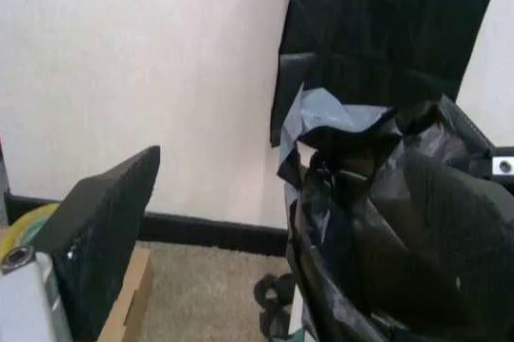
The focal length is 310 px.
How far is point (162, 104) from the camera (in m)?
0.516
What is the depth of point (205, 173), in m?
0.560
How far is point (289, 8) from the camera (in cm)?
42.6
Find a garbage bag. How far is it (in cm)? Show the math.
Position in the image: (389, 2)
Opposite edges: (283, 36), (476, 36)
Apparent span = 476 − 283 = 193 px
Actual span ≈ 28.0 cm
Distance = focal length × actual span ÷ apparent span = 310 × 28.0 ÷ 193 = 45.0 cm
